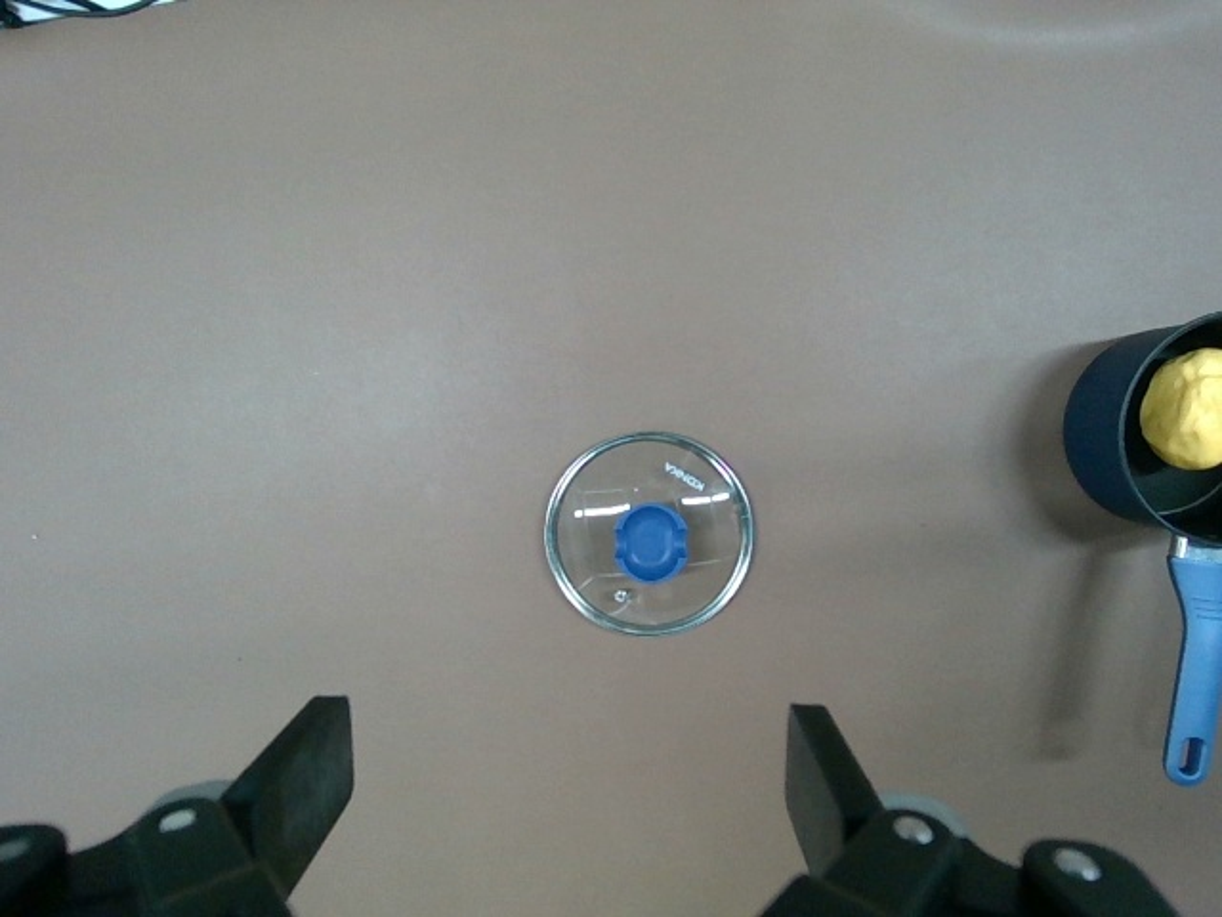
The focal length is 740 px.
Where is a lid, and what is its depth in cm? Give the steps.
Pixel: (650, 533)
Edge pixels: (545, 533), (753, 533)
Span in the image = 753 − 545 = 208 px
Physical span ≈ 17.5 cm
Distance = focal length × physical span ÷ span in the image = 740 × 17.5 ÷ 208 = 62.3 cm
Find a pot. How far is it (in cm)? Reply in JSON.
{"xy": [1117, 430], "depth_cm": 51.8}
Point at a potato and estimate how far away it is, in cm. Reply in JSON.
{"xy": [1184, 405], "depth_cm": 51.0}
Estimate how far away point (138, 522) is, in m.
0.64
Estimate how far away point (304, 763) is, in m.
0.13
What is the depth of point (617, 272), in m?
0.61
